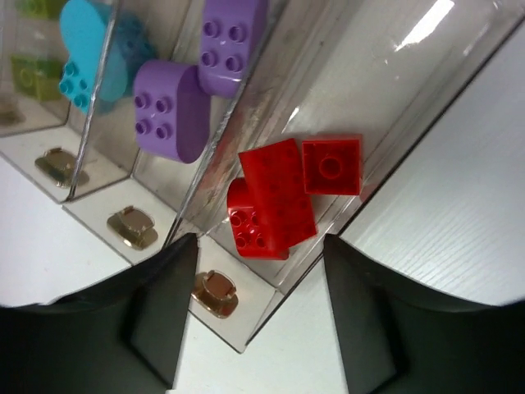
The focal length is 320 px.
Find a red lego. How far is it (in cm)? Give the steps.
Pixel: (332, 162)
Edges: (303, 165), (361, 165)
Size in pixels = 361 - 303 = 58 px
Actual size ≈ 3.1 cm
Distance = focal length * actual size / size in pixels = 320 * 3.1 / 58 = 17.1 cm
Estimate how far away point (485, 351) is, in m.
0.046
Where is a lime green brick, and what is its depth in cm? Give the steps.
Pixel: (37, 77)
Edges: (34, 97), (37, 59)
Size in pixels = sqrt((37 - 34)^2 + (97 - 59)^2) = 38 px
Actual size ≈ 2.9 cm
Distance = focal length * actual size / size in pixels = 320 * 2.9 / 38 = 24.4 cm
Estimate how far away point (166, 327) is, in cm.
10.5
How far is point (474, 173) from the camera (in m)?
0.176
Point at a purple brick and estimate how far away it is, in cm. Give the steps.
Pixel: (172, 104)
Edges: (170, 158), (173, 62)
Size in pixels = sqrt((173 - 170)^2 + (158 - 62)^2) = 96 px
Actual size ≈ 5.8 cm
Distance = focal length * actual size / size in pixels = 320 * 5.8 / 96 = 19.3 cm
